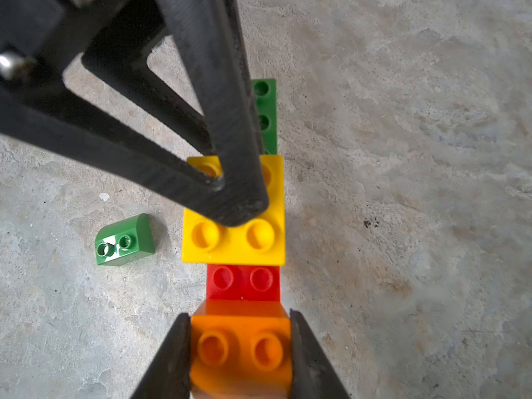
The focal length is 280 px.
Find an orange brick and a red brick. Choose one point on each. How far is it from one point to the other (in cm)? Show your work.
Orange brick: at (239, 350), depth ≈ 7.8 cm
Red brick: at (242, 283), depth ≈ 9.3 cm
Gap across the image ≈ 1.2 cm
Depth gap = 9.3 − 7.8 = 1.5 cm
Total distance = √(gap across the image² + depth gap²) = √(1.2² + 1.5²) = 1.9 cm
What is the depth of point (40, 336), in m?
0.21
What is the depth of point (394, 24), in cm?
27.5
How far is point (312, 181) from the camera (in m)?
0.23
